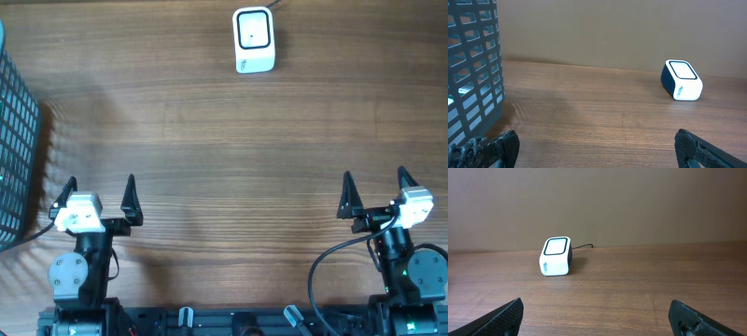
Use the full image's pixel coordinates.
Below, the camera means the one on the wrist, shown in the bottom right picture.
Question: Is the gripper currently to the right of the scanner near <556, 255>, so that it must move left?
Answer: yes

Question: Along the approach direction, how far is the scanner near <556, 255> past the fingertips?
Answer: 344 mm

